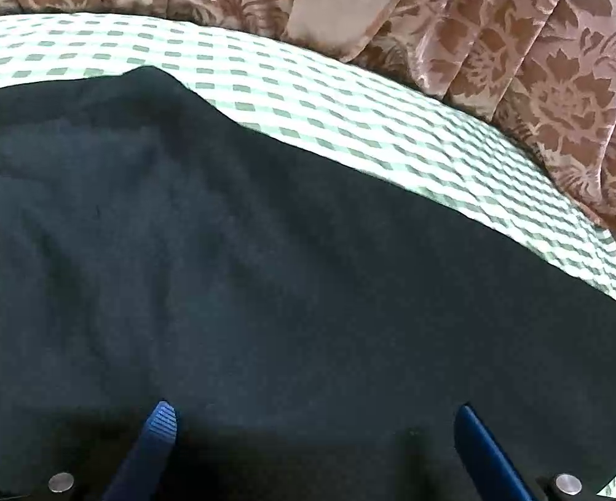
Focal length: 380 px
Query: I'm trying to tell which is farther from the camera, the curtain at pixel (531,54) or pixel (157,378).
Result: The curtain at pixel (531,54)
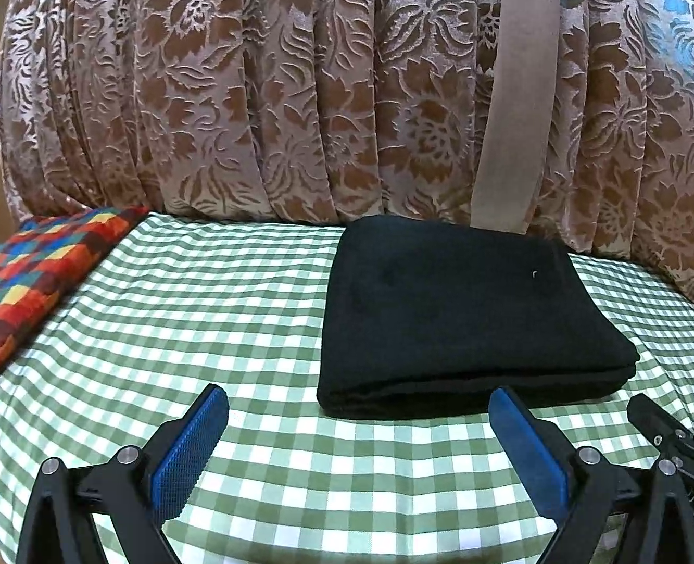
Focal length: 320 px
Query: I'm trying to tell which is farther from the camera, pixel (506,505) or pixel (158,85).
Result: Pixel (158,85)
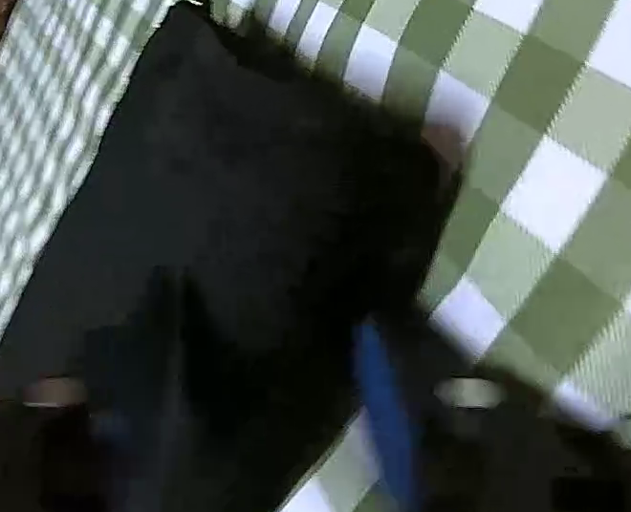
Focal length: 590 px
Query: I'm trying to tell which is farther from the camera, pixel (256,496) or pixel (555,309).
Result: Pixel (256,496)
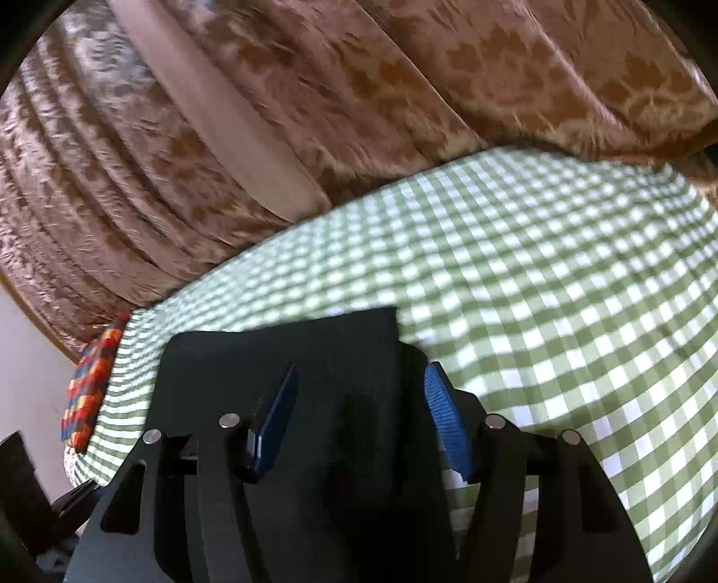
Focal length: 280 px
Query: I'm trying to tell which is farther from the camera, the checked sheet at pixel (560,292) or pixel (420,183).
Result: Pixel (420,183)
